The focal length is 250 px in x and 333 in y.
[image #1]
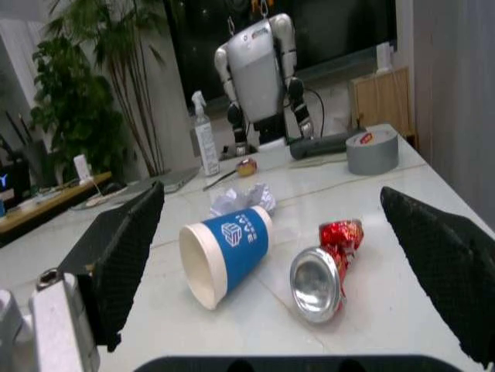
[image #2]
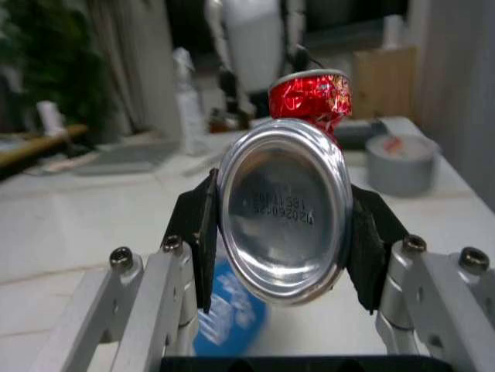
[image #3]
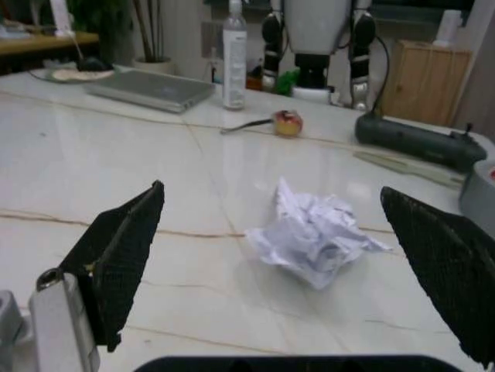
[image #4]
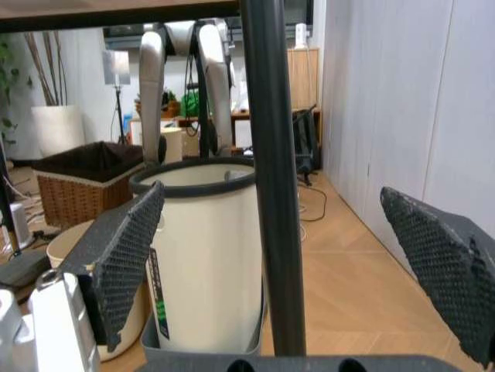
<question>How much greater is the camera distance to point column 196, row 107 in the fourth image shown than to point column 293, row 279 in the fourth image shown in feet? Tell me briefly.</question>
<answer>Around 6.5 feet, I think.</answer>
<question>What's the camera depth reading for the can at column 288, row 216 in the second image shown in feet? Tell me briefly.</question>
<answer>Somewhere near 0.4 feet.</answer>
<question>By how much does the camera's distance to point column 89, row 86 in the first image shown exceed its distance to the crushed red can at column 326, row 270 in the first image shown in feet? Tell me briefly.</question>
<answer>Just about 7.4 feet.</answer>
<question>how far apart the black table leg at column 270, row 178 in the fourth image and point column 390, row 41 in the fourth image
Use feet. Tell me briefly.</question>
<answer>Looks like 3.6 feet.</answer>
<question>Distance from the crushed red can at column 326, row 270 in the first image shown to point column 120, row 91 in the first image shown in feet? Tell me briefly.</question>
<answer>9.7 feet</answer>
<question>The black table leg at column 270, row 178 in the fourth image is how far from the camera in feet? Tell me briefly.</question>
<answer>Its depth is about 0.9 feet.</answer>
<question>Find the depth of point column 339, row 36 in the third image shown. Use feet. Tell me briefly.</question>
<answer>It's about 2.4 feet away.</answer>
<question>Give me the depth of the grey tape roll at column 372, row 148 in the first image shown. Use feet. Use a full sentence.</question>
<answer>The camera is 1.6 feet from the grey tape roll at column 372, row 148 in the first image shown.</answer>
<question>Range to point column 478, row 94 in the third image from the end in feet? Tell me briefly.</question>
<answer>Estimated at 3.8 feet.</answer>
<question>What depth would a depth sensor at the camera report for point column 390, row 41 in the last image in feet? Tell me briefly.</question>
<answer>It's 3.5 feet away.</answer>
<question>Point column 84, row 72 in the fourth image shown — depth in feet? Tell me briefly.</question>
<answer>Around 8.5 feet.</answer>
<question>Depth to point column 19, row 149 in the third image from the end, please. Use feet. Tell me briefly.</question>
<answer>I'd estimate 4.9 feet.</answer>
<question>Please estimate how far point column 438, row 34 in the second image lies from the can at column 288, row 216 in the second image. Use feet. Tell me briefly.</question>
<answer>Just about 6.5 feet.</answer>
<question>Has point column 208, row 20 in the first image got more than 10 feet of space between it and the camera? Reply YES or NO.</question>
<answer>NO</answer>
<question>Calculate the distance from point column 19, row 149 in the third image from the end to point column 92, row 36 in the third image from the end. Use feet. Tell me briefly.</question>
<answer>My estimate is 4.7 feet.</answer>
